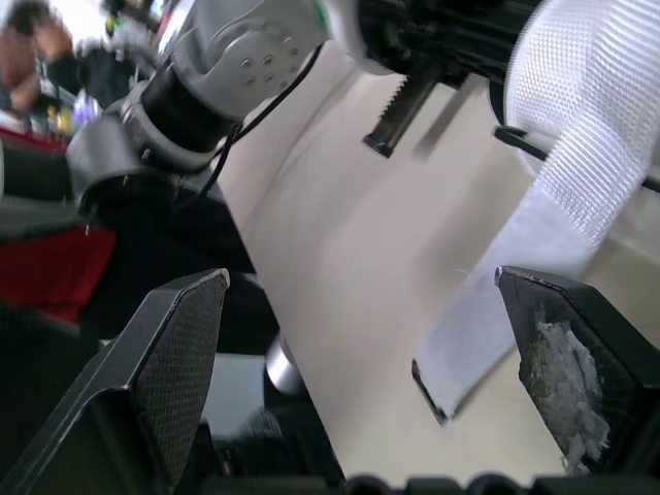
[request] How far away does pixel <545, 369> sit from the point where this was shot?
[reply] 0.08 meters
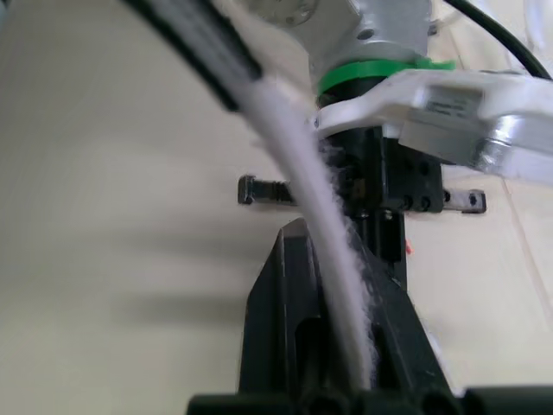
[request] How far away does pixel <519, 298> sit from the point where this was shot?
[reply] 0.24 meters
